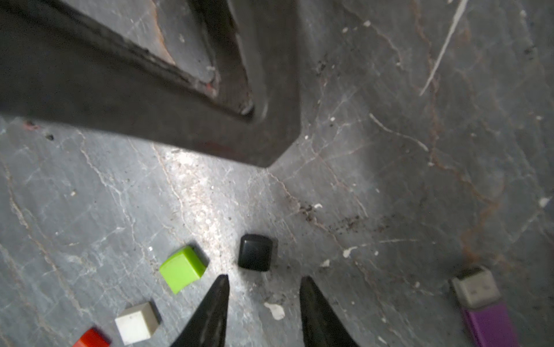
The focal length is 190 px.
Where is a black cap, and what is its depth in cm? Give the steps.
Pixel: (256, 252)
Opposite edges: (239, 250), (272, 255)
Size in pixels = √((272 - 239)² + (255 - 250)²) = 33 px
Real size ≈ 1.7 cm
Depth = focal length × real size / size in pixels = 190 × 1.7 / 33 = 9.8 cm
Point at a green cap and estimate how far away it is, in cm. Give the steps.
Pixel: (182, 269)
Opposite edges: (166, 281), (198, 257)
Size in pixels = √((198 - 166)² + (281 - 257)²) = 40 px
Real size ≈ 2.1 cm
Depth = focal length × real size / size in pixels = 190 × 2.1 / 40 = 10.0 cm
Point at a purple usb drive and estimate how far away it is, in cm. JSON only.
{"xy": [485, 312], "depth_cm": 9.4}
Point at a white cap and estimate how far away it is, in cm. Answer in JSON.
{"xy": [136, 323], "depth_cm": 11.0}
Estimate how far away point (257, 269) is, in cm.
10.2
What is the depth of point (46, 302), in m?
0.122
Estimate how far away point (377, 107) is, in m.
0.092
